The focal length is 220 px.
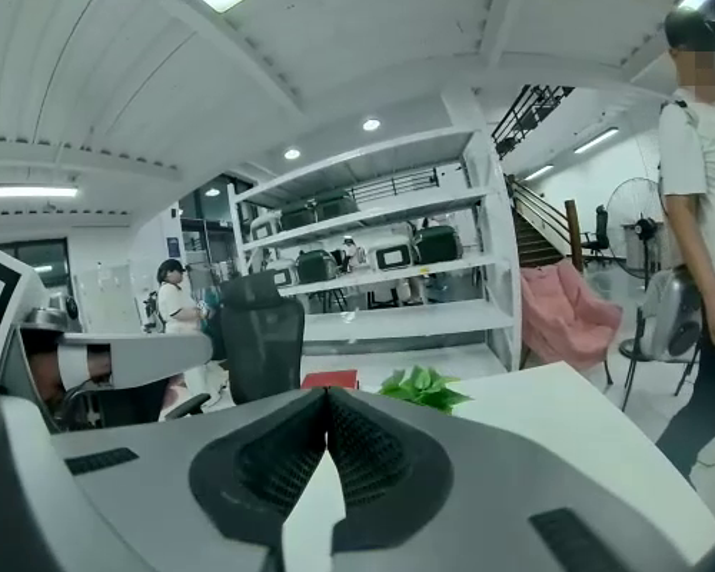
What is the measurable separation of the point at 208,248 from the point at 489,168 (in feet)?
19.01

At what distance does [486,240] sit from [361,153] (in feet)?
4.01

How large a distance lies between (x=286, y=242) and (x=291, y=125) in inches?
53.90

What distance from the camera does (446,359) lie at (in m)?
1.80

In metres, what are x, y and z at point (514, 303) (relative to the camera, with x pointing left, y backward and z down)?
(-1.018, -1.272, 0.119)

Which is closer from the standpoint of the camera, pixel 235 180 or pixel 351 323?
pixel 351 323

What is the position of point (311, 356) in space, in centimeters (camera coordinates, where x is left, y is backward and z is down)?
(50.5, -230.3, 79.5)

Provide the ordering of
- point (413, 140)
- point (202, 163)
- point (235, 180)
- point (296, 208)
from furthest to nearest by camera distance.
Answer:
point (235, 180) > point (202, 163) > point (296, 208) > point (413, 140)

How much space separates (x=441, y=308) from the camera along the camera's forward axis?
181.8 cm

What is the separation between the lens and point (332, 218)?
1.53 meters

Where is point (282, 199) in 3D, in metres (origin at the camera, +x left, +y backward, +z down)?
(0.690, -1.845, -0.816)

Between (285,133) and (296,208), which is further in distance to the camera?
(285,133)

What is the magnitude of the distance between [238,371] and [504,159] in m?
7.17

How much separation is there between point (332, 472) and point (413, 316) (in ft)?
4.87

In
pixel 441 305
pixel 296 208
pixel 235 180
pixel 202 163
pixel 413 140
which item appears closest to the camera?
pixel 413 140

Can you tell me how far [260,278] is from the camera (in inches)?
36.15

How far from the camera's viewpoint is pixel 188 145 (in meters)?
1.77

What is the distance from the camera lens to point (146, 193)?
2.13 m

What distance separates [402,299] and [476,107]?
277.9cm

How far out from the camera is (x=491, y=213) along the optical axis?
60.65 inches

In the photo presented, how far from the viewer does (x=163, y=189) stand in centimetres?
222.0

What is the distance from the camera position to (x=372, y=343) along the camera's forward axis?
2193 millimetres

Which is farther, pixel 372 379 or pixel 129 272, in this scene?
pixel 129 272
